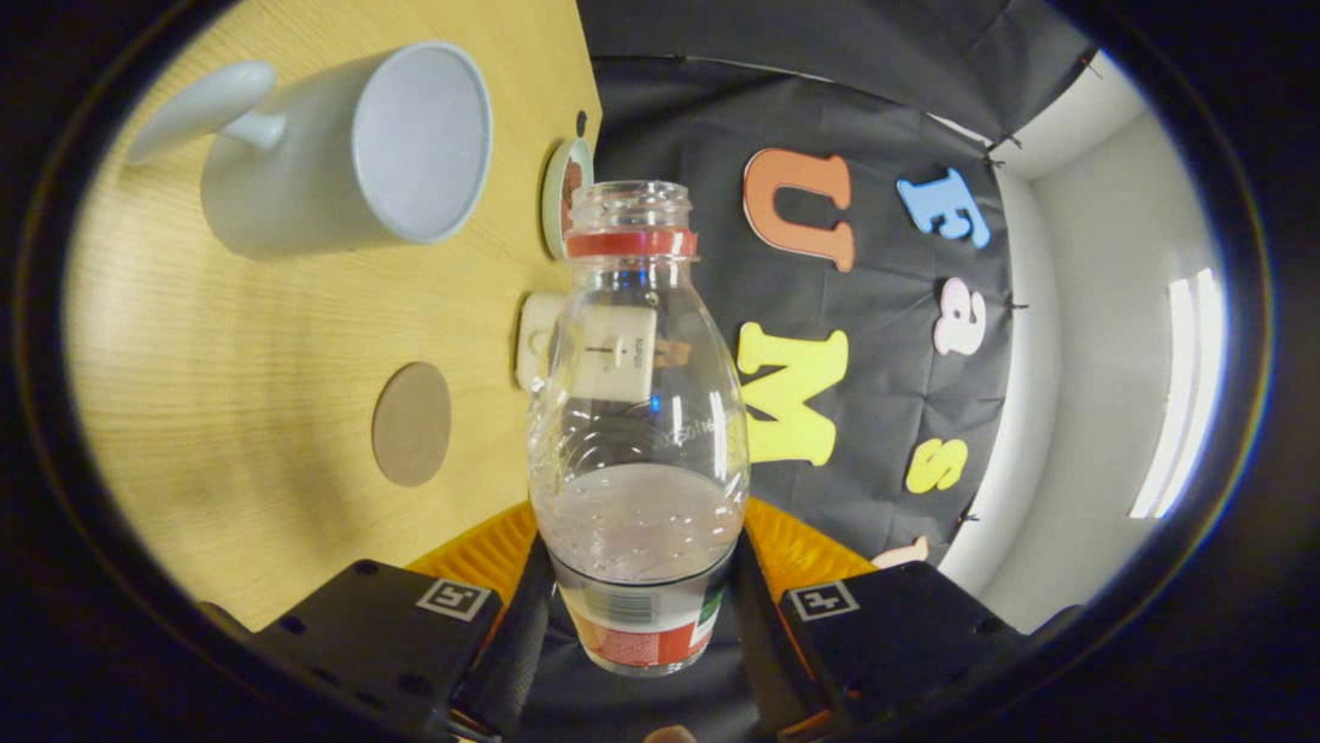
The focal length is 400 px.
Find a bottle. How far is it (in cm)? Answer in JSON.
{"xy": [638, 417], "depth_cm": 8.7}
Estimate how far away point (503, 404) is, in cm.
43.8
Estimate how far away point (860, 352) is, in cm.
88.5
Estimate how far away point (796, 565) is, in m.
0.08
